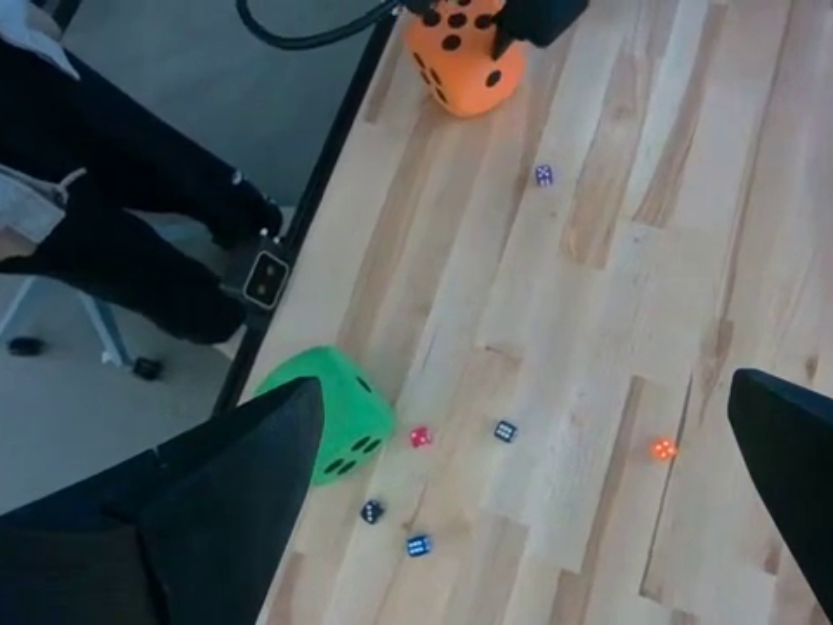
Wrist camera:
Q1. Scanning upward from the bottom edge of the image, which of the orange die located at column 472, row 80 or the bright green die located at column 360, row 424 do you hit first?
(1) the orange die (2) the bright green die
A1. (2)

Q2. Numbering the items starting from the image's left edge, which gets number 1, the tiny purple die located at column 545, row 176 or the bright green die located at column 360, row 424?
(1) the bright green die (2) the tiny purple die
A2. (1)

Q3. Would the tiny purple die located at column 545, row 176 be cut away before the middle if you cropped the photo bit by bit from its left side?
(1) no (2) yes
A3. (1)

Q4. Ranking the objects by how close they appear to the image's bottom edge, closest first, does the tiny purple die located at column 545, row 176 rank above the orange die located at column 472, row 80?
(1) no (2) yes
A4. (2)

